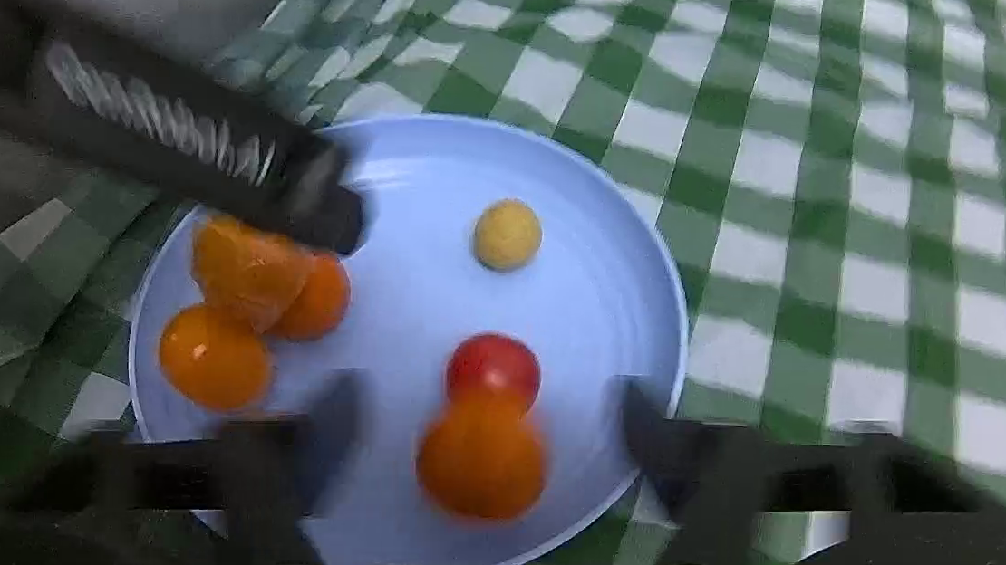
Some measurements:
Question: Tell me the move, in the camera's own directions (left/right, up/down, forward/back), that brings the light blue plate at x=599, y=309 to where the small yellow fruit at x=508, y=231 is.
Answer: left 3.3 cm / up 2.8 cm / forward 1.1 cm

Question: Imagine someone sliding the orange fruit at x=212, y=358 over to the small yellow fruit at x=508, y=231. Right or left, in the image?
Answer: right

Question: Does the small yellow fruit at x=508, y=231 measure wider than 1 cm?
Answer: yep

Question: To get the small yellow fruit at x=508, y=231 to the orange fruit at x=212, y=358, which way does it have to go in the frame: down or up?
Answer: down

